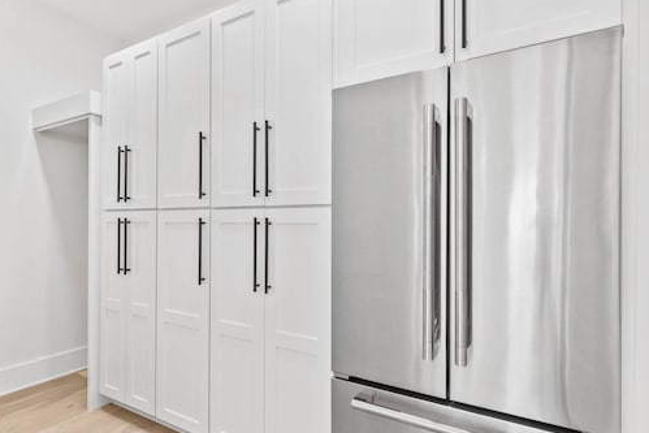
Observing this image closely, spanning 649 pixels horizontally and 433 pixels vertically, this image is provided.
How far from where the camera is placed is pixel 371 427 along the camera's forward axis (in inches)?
58.1

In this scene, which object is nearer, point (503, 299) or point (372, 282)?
point (503, 299)

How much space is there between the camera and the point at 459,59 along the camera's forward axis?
4.57 ft

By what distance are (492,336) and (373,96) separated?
2.99ft

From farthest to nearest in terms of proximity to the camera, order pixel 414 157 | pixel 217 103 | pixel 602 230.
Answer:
pixel 217 103 > pixel 414 157 > pixel 602 230

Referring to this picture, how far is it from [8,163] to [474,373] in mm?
3465

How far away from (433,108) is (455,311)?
667mm

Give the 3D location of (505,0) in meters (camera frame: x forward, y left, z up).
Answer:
(1.31, -0.58, 0.69)

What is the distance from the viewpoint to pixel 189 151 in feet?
7.53

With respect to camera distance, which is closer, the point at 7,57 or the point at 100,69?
the point at 7,57

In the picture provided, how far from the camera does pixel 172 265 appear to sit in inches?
93.0

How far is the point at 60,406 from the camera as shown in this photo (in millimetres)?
2801

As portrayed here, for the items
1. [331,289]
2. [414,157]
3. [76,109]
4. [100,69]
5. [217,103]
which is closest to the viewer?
[414,157]

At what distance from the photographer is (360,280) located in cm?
151

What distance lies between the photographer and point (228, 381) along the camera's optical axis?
2083mm

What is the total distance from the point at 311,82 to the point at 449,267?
39.7 inches

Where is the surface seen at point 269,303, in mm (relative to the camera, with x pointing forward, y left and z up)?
(1938, 259, -415)

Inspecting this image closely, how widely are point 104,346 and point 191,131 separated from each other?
1577 mm

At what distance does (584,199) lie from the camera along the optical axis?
1.14m

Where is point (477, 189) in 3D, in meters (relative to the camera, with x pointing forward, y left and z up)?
(1.29, -0.49, 0.09)

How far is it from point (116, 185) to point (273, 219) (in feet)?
4.45

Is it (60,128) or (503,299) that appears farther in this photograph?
(60,128)

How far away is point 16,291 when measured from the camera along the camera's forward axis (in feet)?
10.3
